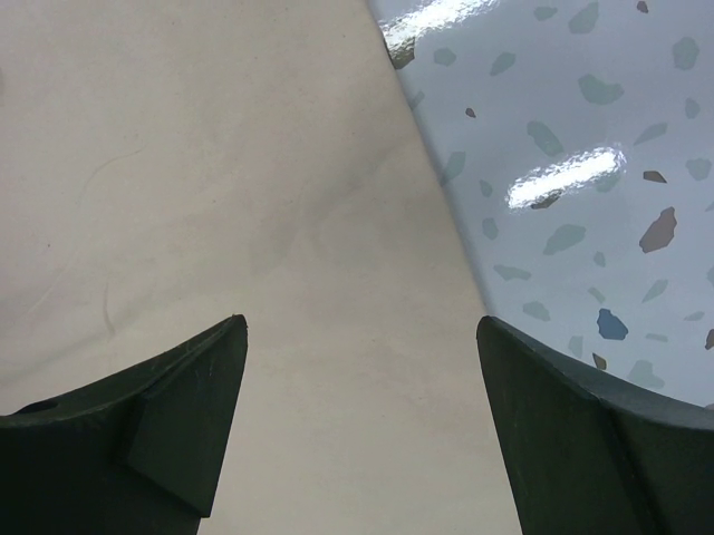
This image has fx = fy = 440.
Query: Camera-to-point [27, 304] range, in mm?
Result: 288
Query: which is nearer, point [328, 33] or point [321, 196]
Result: point [328, 33]
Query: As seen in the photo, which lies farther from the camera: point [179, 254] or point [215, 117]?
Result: point [179, 254]
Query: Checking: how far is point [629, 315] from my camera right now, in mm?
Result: 222
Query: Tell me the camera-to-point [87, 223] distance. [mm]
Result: 251
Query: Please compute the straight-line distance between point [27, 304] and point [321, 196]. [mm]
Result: 221
